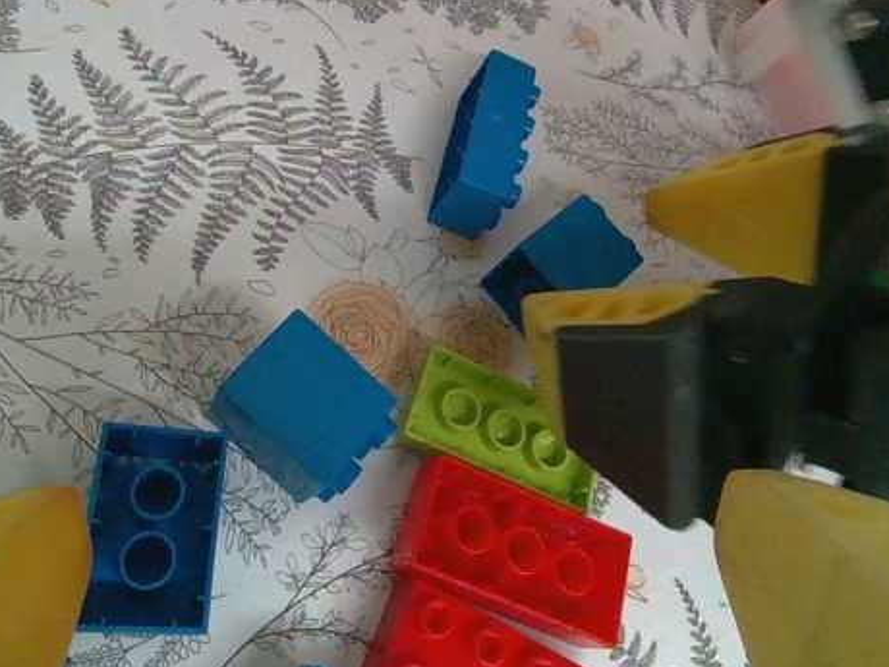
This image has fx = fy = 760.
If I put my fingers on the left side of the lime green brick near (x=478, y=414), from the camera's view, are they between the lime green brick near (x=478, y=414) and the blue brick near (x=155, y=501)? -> yes
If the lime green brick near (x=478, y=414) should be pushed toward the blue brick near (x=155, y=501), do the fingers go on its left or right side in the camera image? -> right
